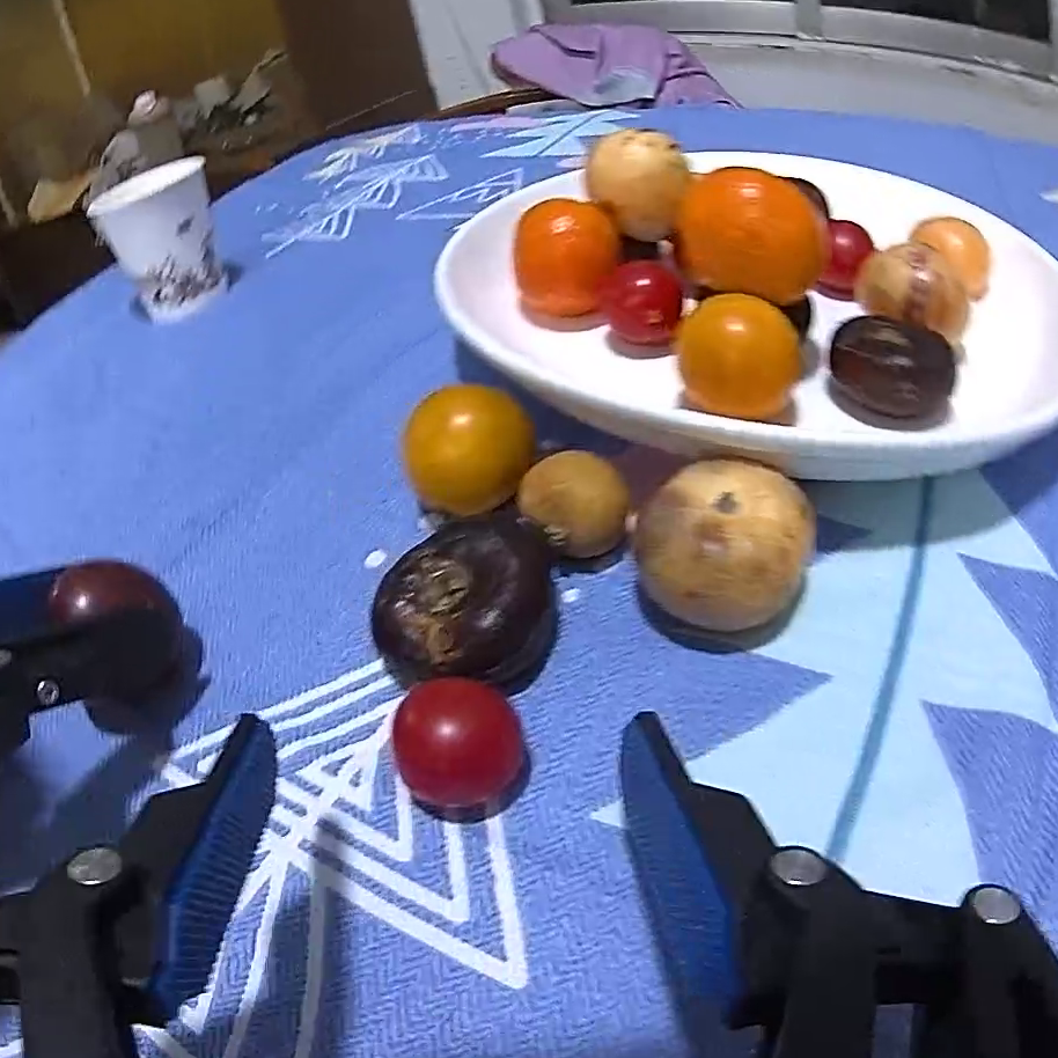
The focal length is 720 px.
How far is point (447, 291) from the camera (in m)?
0.235
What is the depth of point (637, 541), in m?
0.161
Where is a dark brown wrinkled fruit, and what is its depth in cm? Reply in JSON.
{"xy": [469, 605], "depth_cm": 16.1}
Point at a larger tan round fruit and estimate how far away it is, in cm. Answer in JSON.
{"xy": [726, 537], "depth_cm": 14.6}
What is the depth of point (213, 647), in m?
0.195
